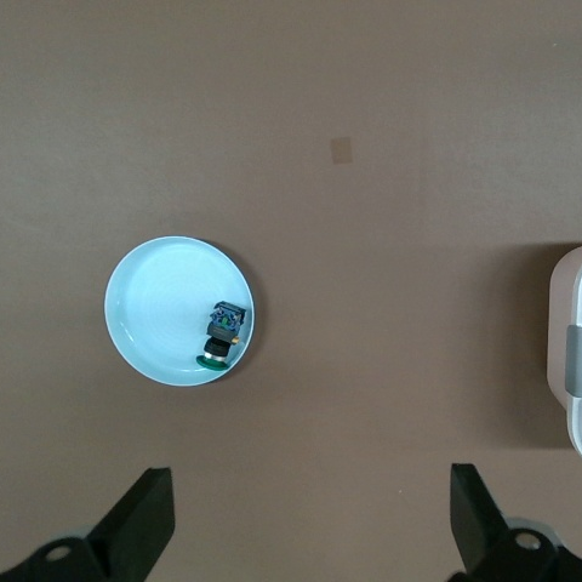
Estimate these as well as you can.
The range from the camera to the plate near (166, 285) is 58.1 cm.
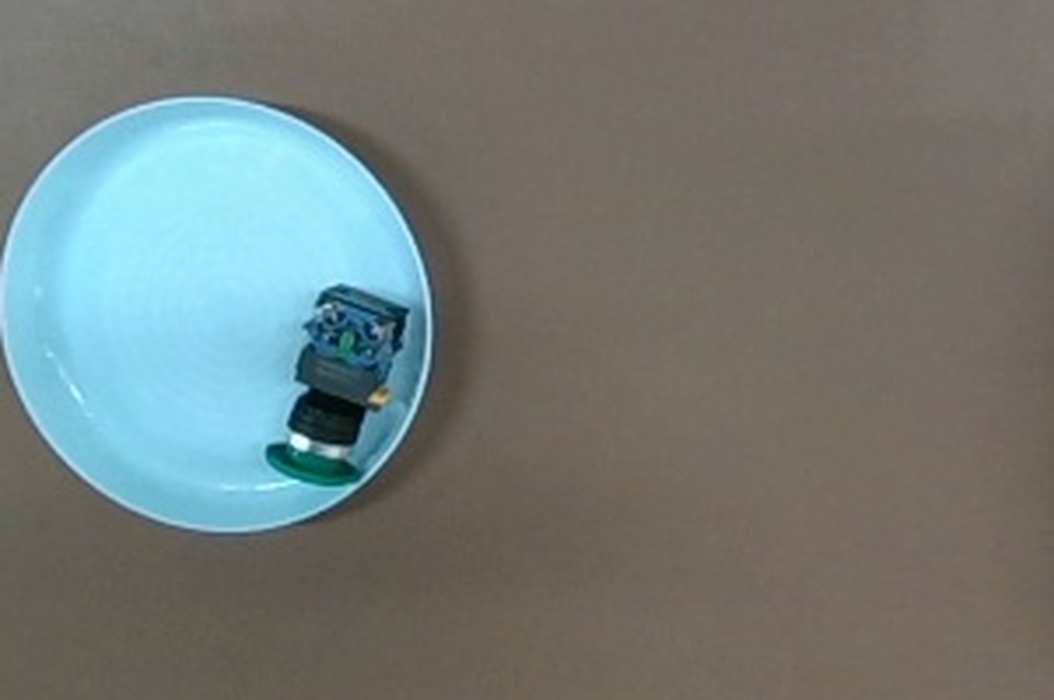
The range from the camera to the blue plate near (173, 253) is 57.8 cm.
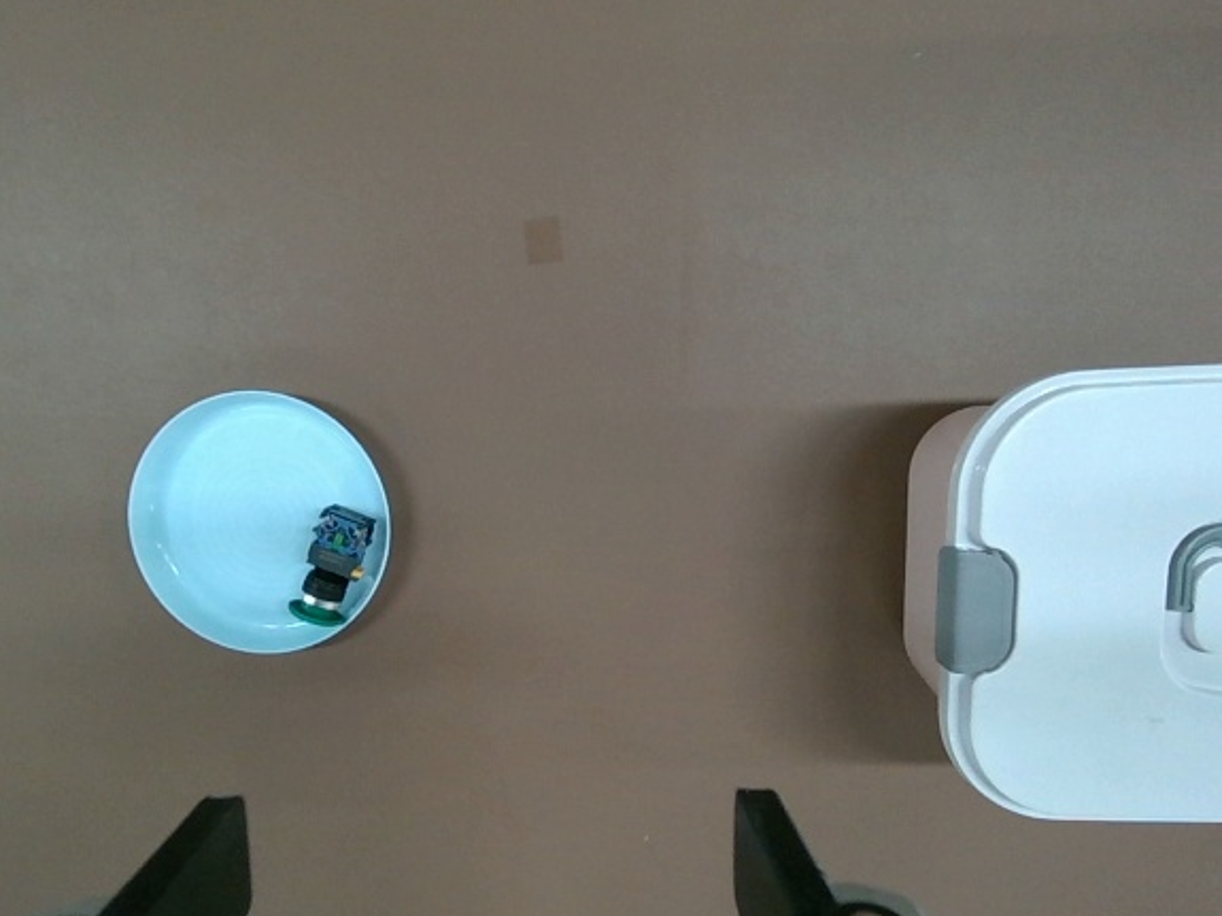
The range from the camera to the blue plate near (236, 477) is 58.1 cm.
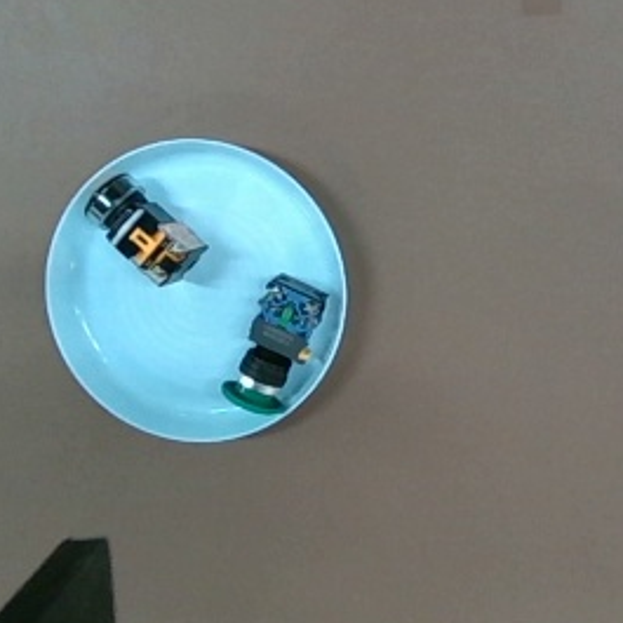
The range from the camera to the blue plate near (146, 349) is 57.2 cm.
